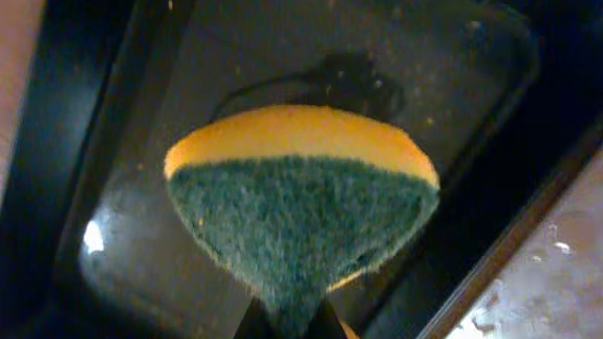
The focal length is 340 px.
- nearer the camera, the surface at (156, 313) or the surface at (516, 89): The surface at (516, 89).
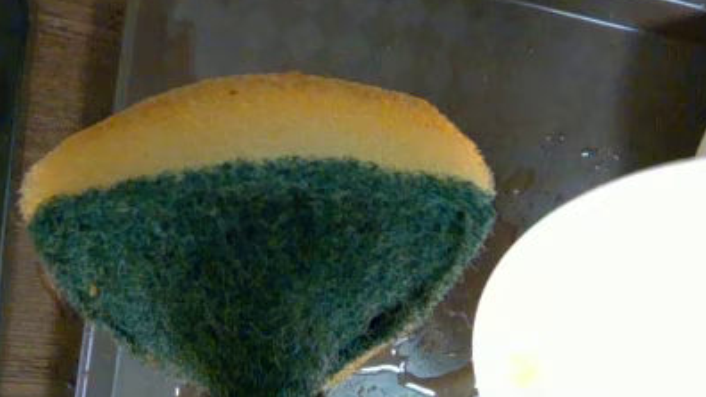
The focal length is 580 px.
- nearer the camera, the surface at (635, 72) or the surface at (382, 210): The surface at (382, 210).
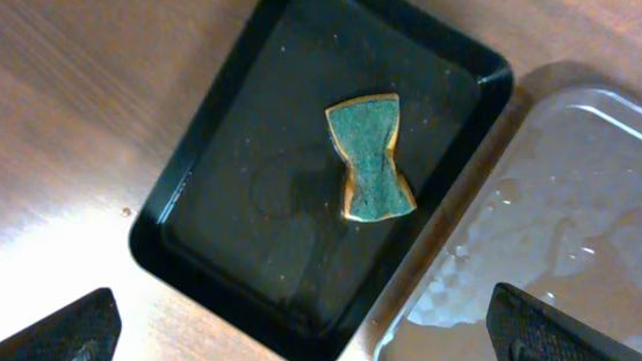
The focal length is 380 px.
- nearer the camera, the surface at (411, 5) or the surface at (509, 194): The surface at (411, 5).
